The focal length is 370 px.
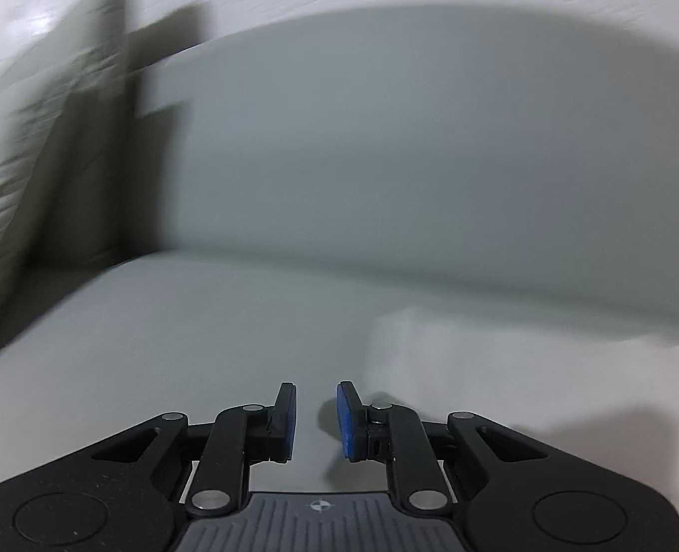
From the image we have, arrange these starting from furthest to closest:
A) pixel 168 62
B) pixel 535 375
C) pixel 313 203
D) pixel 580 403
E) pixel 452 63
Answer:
pixel 168 62 > pixel 313 203 > pixel 452 63 > pixel 535 375 > pixel 580 403

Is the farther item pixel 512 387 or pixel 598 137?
pixel 598 137

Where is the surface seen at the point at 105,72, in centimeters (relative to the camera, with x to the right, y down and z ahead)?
(-28.8, -26.4, 34.4)

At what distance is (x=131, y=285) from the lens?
12.79 inches

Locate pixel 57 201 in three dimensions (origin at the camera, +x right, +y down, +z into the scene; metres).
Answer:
(-0.345, -0.100, 0.352)

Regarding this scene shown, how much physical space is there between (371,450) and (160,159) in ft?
1.372

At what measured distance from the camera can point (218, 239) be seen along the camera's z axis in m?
0.366

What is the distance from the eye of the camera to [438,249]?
0.908ft

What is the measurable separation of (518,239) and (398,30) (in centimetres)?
20.0

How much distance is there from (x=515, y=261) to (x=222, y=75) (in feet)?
1.115

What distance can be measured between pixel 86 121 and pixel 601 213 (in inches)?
20.76

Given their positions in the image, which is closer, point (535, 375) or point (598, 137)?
point (535, 375)

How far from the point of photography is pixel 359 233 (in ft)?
0.988

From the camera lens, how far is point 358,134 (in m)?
0.291

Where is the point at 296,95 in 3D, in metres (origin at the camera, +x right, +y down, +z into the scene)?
(-0.038, -0.166, 0.310)

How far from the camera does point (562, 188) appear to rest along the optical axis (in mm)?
231

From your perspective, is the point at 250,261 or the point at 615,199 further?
the point at 250,261

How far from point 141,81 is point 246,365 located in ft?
1.413

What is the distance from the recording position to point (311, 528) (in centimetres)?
5.0

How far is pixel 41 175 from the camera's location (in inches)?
11.12

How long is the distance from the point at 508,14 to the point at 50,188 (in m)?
0.484

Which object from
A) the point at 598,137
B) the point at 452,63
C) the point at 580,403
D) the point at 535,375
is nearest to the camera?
the point at 580,403

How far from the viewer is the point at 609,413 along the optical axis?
150mm
